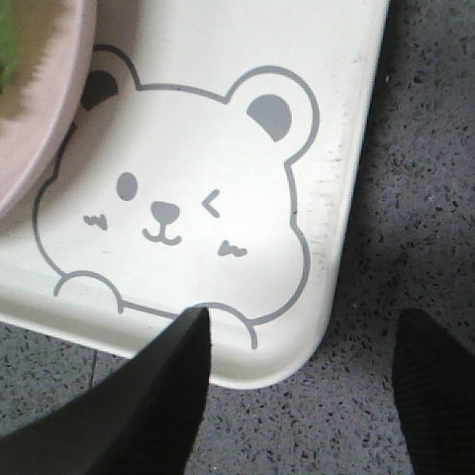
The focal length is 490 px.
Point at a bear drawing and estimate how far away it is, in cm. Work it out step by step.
Location: (178, 212)
Opposite edges: (152, 312), (210, 92)
Apparent size = √((210 − 152)² + (312 − 92)²) = 228 px
Real size ≈ 8.5 cm
Depth = focal length × real size / apparent size = 490 × 8.5 / 228 = 18.3 cm
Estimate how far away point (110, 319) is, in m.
0.190
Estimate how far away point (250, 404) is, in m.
0.181
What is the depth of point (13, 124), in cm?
19.0
